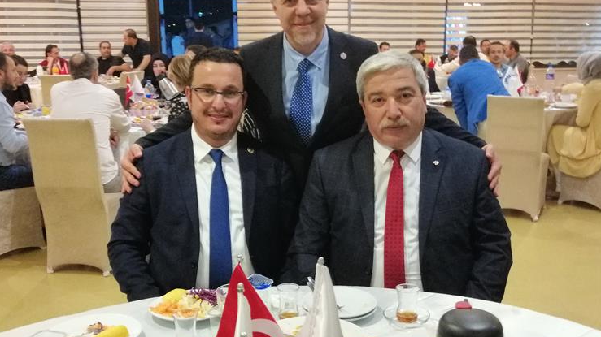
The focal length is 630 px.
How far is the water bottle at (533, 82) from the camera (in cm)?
663.9
